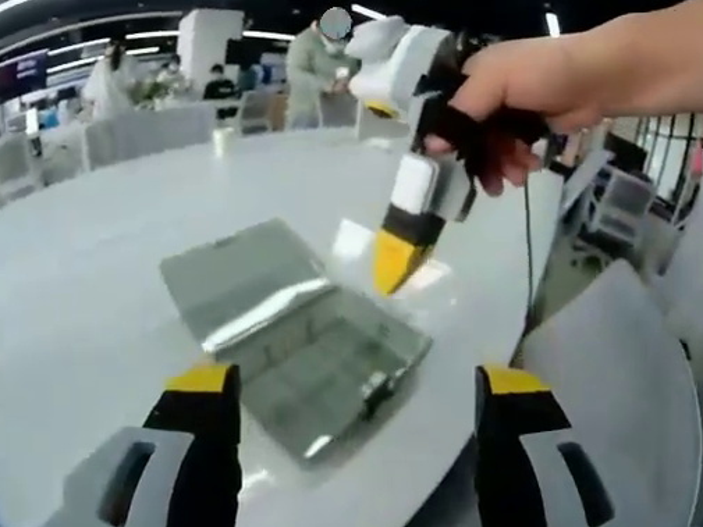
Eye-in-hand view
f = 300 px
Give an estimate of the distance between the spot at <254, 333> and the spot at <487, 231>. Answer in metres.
0.512 m
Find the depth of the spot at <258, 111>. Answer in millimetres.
2610 mm
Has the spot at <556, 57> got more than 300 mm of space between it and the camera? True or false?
false
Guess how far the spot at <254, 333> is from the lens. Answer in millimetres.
245 mm
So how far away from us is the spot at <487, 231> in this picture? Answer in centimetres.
57.4 cm
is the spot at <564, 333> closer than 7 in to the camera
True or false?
false
